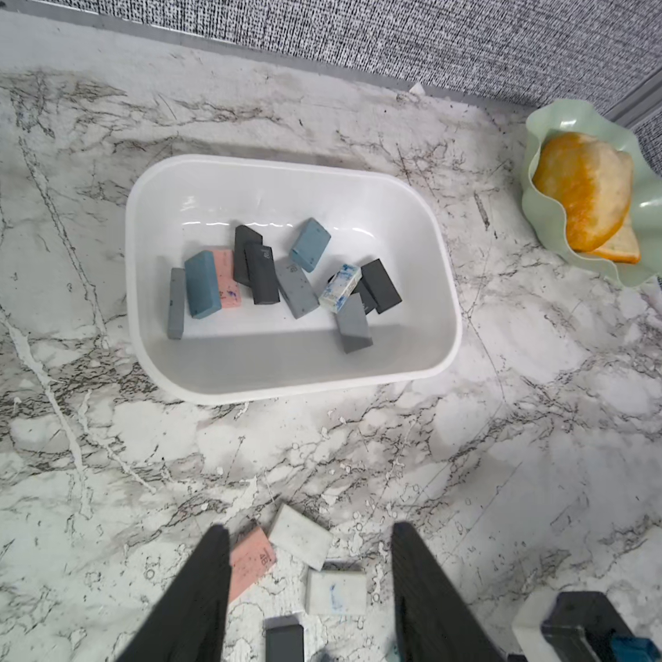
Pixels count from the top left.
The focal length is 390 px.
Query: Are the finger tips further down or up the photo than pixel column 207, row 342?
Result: down
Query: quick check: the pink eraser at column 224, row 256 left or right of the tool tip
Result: left
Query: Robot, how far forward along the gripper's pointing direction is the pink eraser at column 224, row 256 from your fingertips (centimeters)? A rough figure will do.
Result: approximately 23 centimeters
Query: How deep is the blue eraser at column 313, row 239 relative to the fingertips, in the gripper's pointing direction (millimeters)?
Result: approximately 266 millimeters
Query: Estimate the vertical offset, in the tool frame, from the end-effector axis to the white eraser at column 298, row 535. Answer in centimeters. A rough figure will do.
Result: 16 centimeters down
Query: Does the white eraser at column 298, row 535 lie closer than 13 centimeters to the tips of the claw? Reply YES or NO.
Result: NO
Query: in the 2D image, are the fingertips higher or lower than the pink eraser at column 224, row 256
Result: lower
